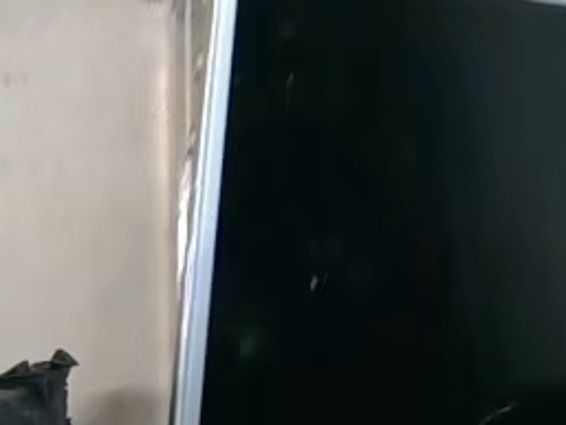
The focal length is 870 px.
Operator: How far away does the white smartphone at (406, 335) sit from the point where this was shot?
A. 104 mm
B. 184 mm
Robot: A
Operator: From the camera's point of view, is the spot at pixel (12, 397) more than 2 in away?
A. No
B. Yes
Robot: B
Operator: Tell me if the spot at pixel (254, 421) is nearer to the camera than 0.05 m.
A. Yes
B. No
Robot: B
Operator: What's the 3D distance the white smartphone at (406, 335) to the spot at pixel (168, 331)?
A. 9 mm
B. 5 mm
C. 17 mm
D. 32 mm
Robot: D
